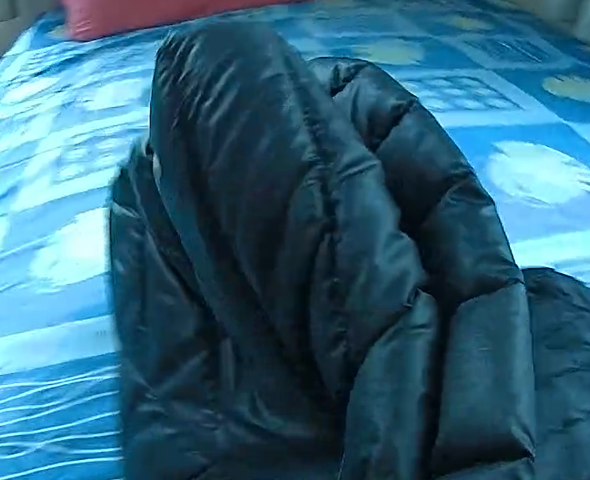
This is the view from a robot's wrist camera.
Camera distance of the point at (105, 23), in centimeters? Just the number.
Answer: 118
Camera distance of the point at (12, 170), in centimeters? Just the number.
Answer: 64
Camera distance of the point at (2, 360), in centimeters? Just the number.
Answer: 37
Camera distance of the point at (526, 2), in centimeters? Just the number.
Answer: 119
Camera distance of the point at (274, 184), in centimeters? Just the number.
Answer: 14
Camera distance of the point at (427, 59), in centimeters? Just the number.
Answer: 83
